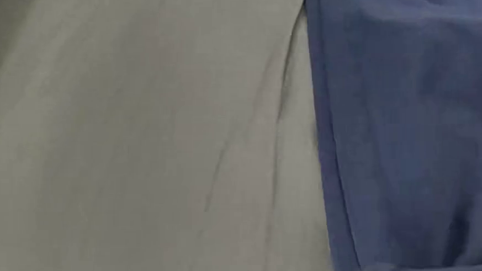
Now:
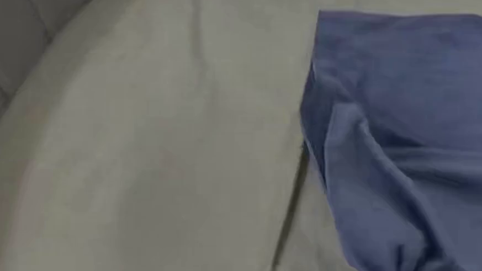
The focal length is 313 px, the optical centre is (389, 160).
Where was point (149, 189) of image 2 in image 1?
[151, 14]
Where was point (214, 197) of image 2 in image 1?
[223, 4]
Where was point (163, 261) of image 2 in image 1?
[165, 64]
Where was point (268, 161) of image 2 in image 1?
out of view
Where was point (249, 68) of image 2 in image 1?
out of view
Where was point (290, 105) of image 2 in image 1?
out of view
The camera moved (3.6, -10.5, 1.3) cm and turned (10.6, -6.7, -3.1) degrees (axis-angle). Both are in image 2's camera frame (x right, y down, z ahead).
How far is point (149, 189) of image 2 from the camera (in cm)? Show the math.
Same point in image 1: (151, 14)
Lens distortion: too large to triangulate
Depth by eye ≈ 19.8 cm
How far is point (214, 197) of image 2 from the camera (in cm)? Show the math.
Same point in image 1: (223, 4)
Lens distortion: too large to triangulate
Depth by eye ≈ 20.0 cm
